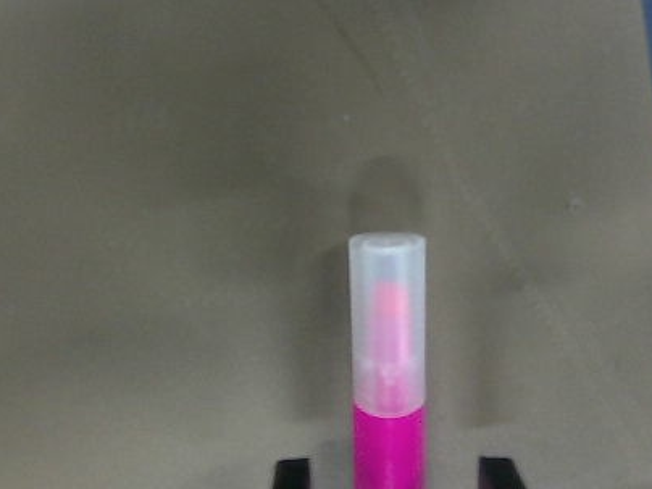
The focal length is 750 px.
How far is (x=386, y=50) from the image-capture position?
150mm

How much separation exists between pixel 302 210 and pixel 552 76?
5.8 cm

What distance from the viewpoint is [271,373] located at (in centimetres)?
16.6

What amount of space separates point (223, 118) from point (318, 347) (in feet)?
0.175

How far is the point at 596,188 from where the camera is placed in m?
0.154

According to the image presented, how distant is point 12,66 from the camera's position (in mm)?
154

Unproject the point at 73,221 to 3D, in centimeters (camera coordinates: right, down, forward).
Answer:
(-5.4, -0.5, 16.0)

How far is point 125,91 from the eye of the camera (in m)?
0.154

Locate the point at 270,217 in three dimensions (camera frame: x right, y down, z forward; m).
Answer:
(-0.012, -0.006, 0.158)

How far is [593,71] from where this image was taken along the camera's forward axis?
5.86 inches

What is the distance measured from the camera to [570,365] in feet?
0.533

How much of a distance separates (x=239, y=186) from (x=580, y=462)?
0.097m

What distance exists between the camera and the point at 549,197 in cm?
15.5

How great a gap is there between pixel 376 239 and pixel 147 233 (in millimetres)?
49

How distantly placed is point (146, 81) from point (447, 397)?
0.093 meters

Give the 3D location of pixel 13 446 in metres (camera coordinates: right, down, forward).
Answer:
(-0.071, 0.046, 0.172)

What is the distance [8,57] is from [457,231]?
99 millimetres

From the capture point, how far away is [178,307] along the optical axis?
6.43 inches
